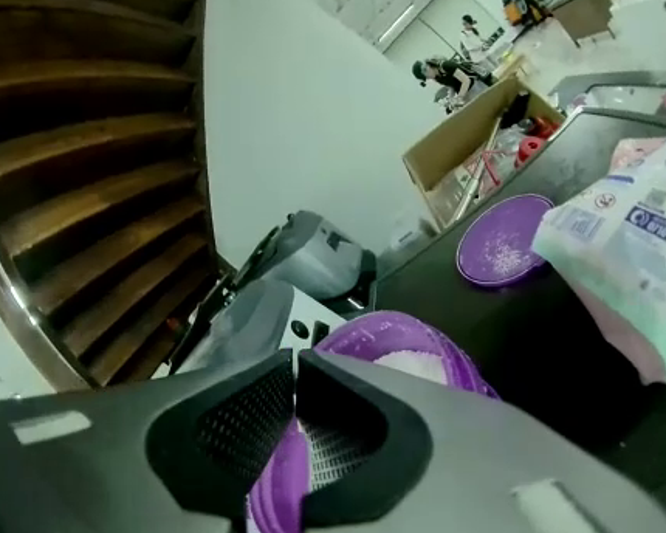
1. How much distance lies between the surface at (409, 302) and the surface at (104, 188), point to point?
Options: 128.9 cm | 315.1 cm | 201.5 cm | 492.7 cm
128.9 cm
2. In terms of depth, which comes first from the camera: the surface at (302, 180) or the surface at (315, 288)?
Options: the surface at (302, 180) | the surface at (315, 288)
the surface at (315, 288)
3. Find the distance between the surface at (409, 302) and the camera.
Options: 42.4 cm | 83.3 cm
42.4 cm
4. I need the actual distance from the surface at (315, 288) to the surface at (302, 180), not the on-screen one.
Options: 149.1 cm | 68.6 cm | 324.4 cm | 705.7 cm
68.6 cm
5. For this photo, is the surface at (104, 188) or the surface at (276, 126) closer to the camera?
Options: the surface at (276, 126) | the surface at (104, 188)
the surface at (104, 188)
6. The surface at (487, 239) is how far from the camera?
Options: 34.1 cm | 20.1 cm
34.1 cm
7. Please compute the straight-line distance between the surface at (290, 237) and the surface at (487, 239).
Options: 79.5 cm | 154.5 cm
79.5 cm
